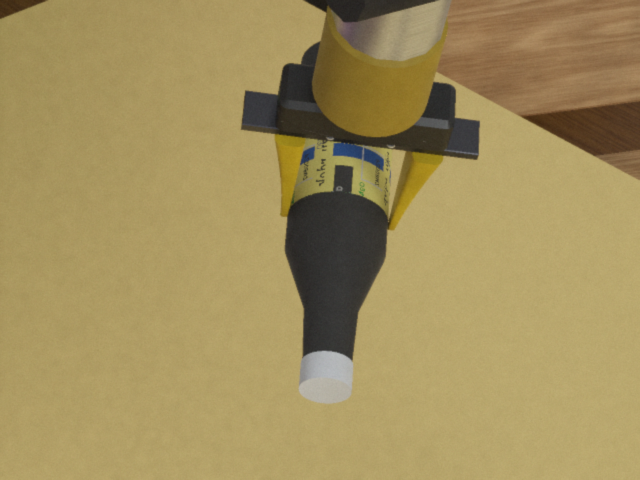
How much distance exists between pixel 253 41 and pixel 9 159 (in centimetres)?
26.5

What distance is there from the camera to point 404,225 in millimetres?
1646

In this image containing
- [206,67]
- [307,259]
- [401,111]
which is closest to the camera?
[401,111]

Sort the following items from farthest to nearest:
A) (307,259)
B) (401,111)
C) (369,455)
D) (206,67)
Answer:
(206,67), (369,455), (307,259), (401,111)

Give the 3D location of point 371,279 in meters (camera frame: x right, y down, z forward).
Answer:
(0.030, 0.023, 1.260)

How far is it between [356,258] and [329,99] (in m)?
0.131

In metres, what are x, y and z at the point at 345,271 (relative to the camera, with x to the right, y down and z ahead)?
(0.015, 0.018, 1.244)

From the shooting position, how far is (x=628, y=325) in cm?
152.5

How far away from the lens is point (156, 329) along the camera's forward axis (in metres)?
1.552

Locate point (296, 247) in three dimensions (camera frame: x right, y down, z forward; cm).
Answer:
(-1.4, 0.4, 125.8)

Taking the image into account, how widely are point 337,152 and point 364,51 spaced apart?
178mm

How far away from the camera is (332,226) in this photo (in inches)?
49.20

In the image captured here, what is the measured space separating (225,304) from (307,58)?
29.4 cm

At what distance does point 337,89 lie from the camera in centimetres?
113.8

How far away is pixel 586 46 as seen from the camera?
222.8 centimetres

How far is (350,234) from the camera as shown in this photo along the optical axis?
1250 millimetres

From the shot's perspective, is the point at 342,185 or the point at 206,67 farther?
the point at 206,67

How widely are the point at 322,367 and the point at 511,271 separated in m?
0.400

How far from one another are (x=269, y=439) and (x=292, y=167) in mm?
282

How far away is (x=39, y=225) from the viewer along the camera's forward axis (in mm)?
1675

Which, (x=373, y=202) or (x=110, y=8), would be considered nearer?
(x=373, y=202)

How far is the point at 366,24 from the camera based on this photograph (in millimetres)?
1089

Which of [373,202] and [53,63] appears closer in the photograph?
[373,202]
